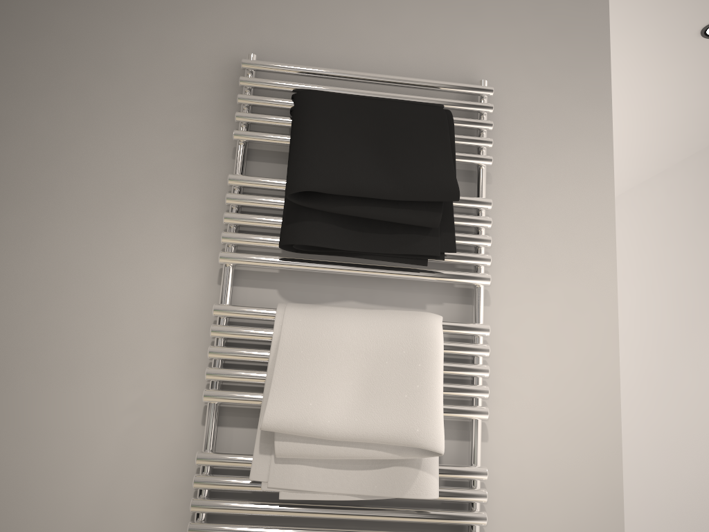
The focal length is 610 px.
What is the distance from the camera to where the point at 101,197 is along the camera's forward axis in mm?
1077

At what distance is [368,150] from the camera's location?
1019mm

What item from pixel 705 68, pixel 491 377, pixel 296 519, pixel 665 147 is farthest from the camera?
pixel 665 147

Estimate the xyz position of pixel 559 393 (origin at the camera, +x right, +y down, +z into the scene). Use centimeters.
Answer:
(36, 26, 109)

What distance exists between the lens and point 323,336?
98 centimetres

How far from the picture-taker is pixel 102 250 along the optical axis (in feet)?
3.47

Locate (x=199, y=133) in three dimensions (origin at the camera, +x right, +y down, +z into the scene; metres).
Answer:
(-0.28, -0.21, 1.12)

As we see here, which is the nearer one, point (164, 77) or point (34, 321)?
point (34, 321)

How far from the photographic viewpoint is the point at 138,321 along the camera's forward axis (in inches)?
40.9

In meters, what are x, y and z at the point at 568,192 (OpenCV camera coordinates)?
(0.41, -0.10, 1.17)

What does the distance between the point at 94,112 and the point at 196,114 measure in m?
0.18

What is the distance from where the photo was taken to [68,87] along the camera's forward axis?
3.65 ft

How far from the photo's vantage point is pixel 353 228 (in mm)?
1028

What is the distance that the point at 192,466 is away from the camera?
100cm

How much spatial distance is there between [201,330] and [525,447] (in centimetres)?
60

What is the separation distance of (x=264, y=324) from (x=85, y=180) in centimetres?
41

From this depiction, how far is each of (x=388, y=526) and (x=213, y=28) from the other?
0.95 metres

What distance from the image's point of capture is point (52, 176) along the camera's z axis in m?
1.08

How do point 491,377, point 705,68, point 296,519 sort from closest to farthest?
point 296,519
point 491,377
point 705,68

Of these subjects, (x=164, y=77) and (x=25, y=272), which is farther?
(x=164, y=77)

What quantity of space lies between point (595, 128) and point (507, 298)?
39 centimetres

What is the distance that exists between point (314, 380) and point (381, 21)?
27.9 inches

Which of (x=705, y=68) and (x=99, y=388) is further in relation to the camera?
(x=705, y=68)
